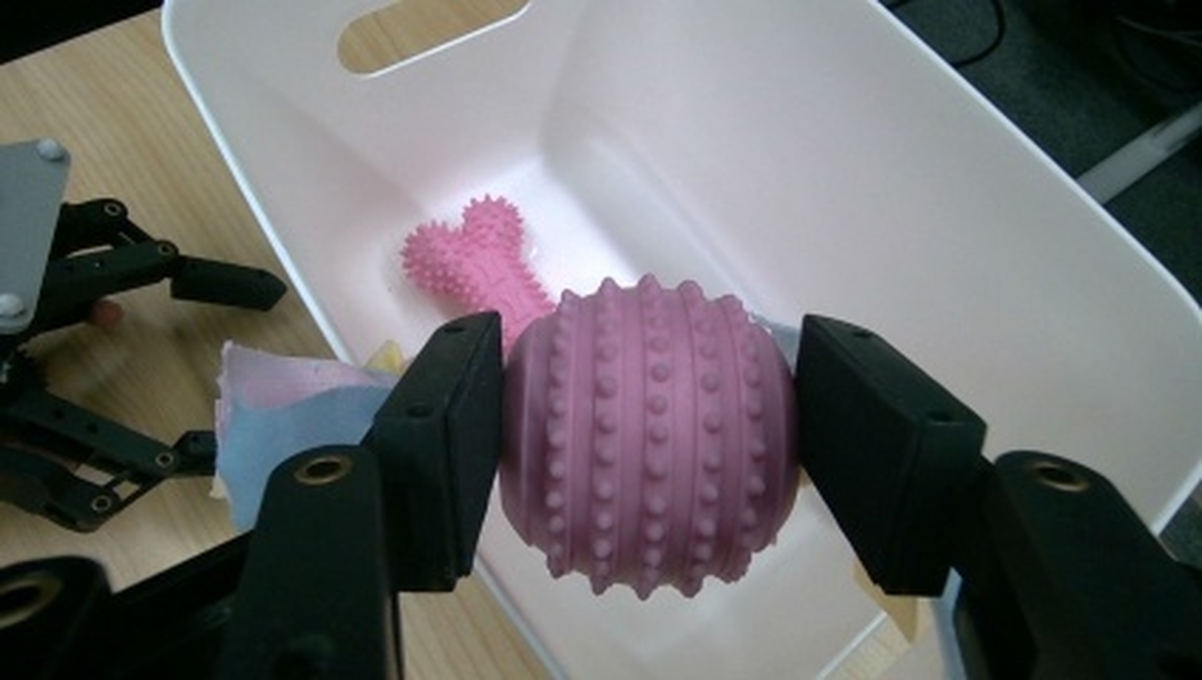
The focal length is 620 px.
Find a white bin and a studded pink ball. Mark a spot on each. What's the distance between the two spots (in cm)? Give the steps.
White bin: pixel (993, 242), depth: about 19.0 cm
Studded pink ball: pixel (650, 432), depth: about 8.9 cm
Gap in the image plane: about 12.3 cm
Depth gap = 19.0 - 8.9 = 10.1 cm
Straight-line distance = sqrt(gap in the image plane^2 + depth gap^2) = sqrt(12.3^2 + 10.1^2) = 15.9 cm
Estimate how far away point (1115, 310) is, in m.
0.169
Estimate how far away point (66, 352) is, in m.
0.266
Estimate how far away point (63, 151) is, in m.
0.175
